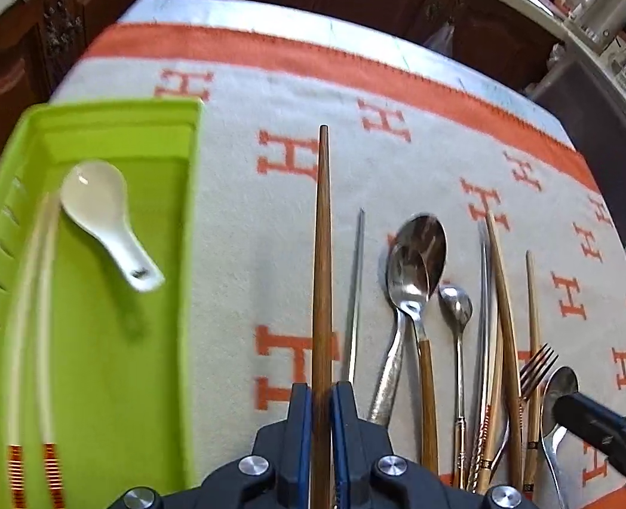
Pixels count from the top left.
Prompt: Range to pixel (294, 297)?
Response: 0.207 m

Prompt: Check whether the distance from the camera to pixel (225, 364) is below 0.08 m.
Response: no

Prompt: In this picture, how far from the camera is pixel (491, 396)?
Response: 0.205 m

Prompt: Judge whether pixel (465, 376) lies more than 0.3 m away from the camera.
Response: no

Prompt: What is the distance between the camera and pixel (306, 64)?
Response: 0.329 m

Prompt: Is pixel (129, 159) in front of pixel (206, 29), as seen from the camera?
Response: yes

